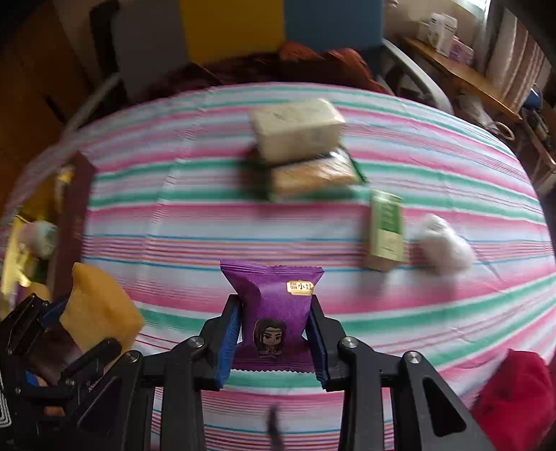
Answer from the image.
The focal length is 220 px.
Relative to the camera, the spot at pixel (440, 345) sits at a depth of 6.1 inches.
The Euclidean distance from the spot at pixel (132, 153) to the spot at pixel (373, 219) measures 14.1 inches.
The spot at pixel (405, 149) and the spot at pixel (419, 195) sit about 3.2 inches from each other.
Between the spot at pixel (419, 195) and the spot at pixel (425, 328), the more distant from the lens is the spot at pixel (419, 195).
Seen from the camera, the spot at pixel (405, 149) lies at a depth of 10.7 inches.
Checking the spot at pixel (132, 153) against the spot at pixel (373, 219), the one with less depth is the spot at pixel (373, 219).
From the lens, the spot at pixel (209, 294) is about 7.5 inches away.
